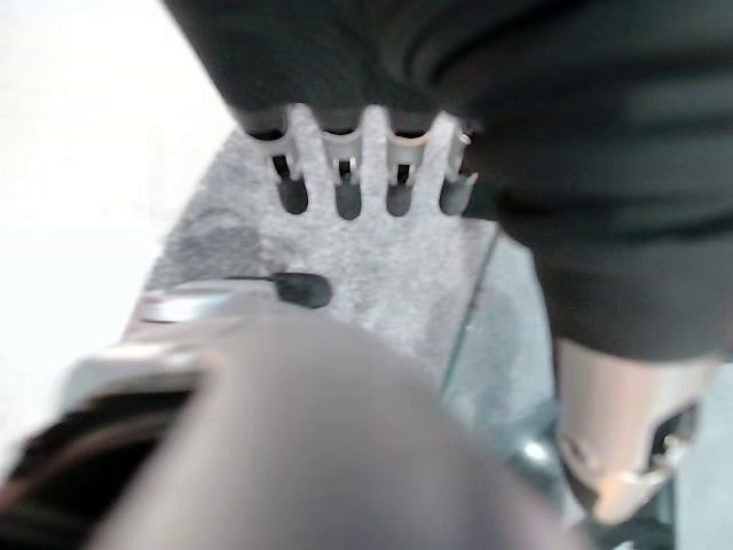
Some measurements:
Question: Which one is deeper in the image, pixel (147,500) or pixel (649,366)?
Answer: pixel (147,500)

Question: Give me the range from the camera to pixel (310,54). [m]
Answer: approximately 0.068 m

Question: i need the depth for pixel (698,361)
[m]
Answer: approximately 0.067 m

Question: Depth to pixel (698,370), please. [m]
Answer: approximately 0.070 m

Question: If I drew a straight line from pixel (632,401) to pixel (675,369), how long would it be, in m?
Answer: approximately 0.014 m

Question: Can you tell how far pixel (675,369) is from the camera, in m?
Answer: approximately 0.069 m

